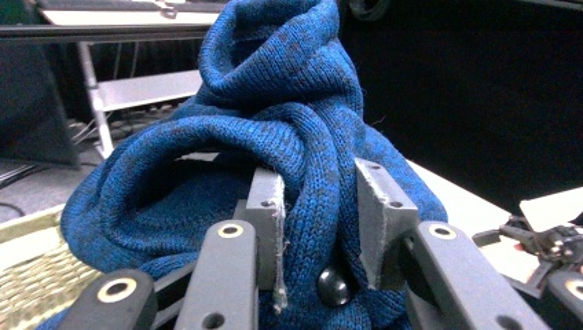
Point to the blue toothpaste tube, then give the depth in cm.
Blue toothpaste tube not visible.
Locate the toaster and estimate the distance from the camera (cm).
Can't see any toaster.
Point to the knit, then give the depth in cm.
275,138, 9.3 centimetres
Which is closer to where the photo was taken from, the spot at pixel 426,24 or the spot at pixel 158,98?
The spot at pixel 426,24.
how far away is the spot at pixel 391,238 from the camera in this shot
7.5 centimetres.
